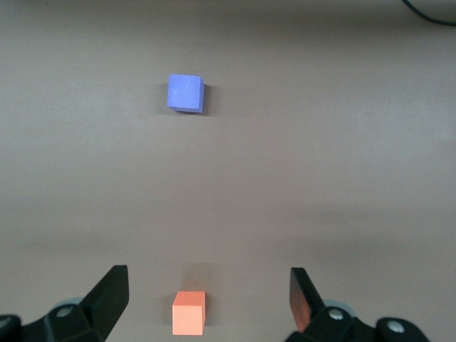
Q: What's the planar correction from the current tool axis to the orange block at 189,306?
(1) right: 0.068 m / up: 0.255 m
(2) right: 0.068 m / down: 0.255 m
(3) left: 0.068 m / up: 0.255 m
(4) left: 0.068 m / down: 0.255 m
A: (4)
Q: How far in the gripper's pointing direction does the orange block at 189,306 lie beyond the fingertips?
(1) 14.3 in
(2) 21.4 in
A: (1)
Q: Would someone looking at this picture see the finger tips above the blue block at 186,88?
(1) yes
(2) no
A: (2)
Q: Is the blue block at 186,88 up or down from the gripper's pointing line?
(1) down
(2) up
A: (2)
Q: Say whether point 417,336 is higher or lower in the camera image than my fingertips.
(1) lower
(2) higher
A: (1)
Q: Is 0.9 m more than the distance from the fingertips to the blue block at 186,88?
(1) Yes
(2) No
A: (1)
